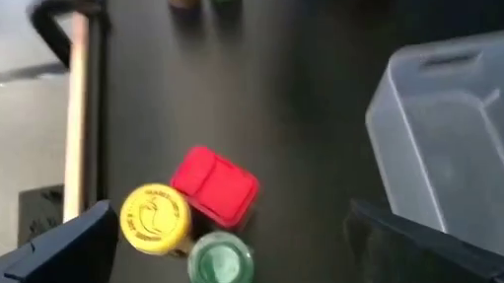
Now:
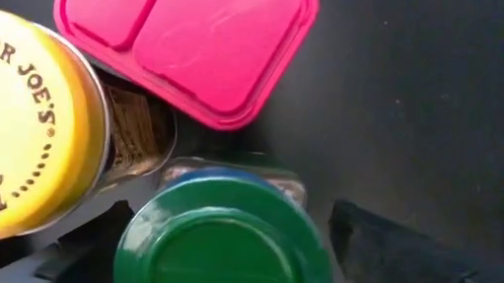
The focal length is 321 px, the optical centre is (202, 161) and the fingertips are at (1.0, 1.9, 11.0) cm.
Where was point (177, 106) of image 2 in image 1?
[210, 216]
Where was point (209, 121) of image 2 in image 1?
[221, 223]
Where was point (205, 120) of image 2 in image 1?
[220, 222]
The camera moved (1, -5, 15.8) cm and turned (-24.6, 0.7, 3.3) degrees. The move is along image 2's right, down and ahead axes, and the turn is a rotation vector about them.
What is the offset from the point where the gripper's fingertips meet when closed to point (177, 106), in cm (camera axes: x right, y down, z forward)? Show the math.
Same point in image 1: (210, 216)
Lens distortion: small, but there's too little parallax to triangulate reliably
Depth by eye ≈ 9.0 cm
Right of the camera = (x - centre x) · depth / focal length = (177 - 202) · 9.0 / 321 = -0.7 cm
Down from the camera = (y - centre y) · depth / focal length = (106 - 161) · 9.0 / 321 = -1.5 cm
Offset = (right, down, depth) - fingertips = (-0.7, -1.5, 9.0) - (1.0, 1.9, 11.0) = (-1.7, -3.4, -2.0) cm
Would closing now pinch that exact spot? no
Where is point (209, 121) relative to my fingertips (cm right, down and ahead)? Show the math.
Same point in image 1: (221, 223)
Lens distortion: small
With the camera's turn undone = (221, 223) rotated by (24.6, -0.7, -3.3) degrees = (217, 82)
Parallax in y = 82 - 121 = -39 px
Pixels from centre = 82 - 161 = -79 px
Depth = (focal length · move down - pixels from centre · move ahead) / parallax = (321 · (-5) - (-79) · 15.8) / (-39) = (-1605 - (-1248.2)) / (-39) = -356.8 / (-39) = 9.1 cm
Right of the camera = (x - centre x) · depth / focal length = (209 - 202) · 9.1 / 321 = 0.2 cm
Down from the camera = (y - centre y) · depth / focal length = (121 - 161) · 9.1 / 321 = -1.1 cm
Offset = (right, down, depth) - fingertips = (0.2, -1.1, 9.1) - (1.0, 1.9, 11.0) = (-0.8, -3.0, -1.9) cm
Would closing now pinch that exact spot? no
